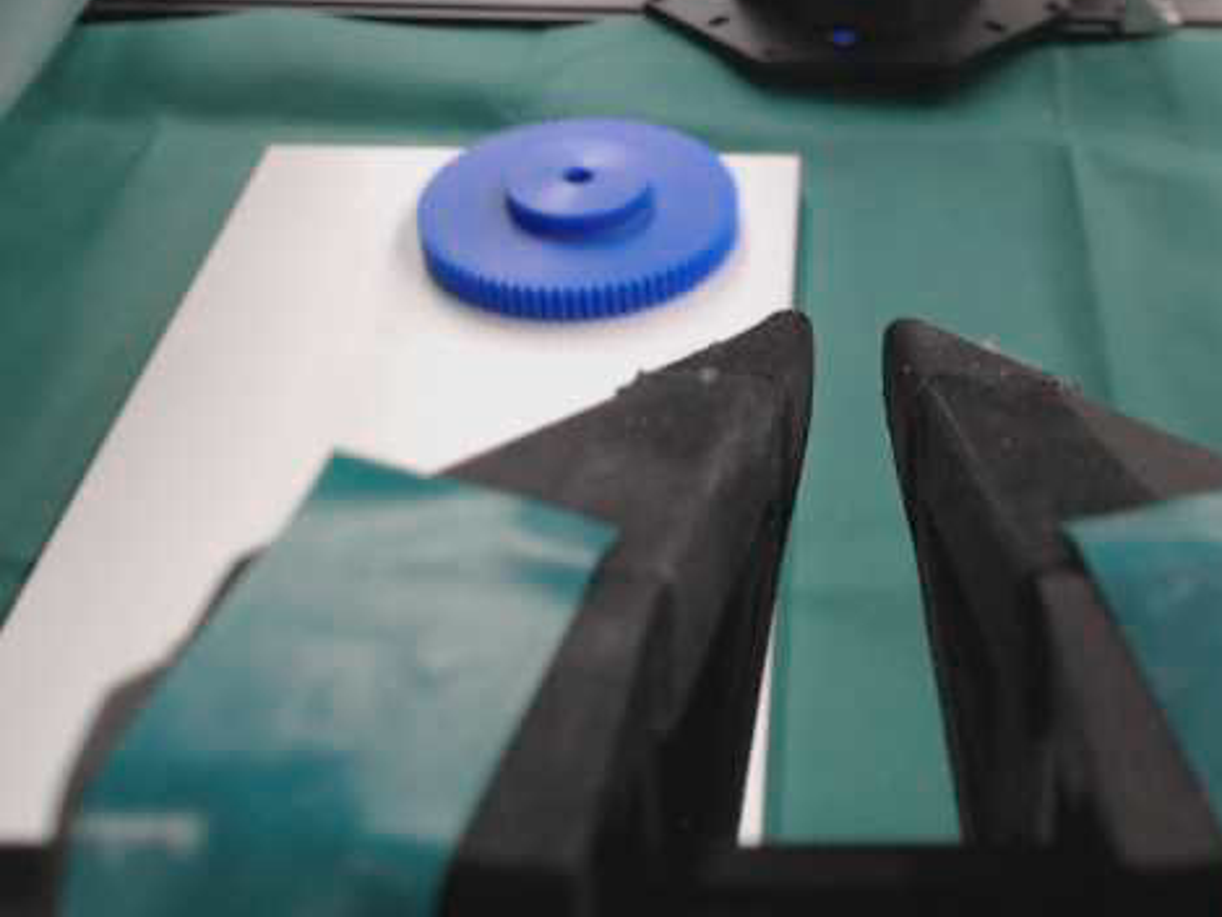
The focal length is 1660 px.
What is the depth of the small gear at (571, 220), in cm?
54.6
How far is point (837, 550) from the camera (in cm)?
44.2
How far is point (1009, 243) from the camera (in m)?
0.569
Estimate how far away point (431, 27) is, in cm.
70.6
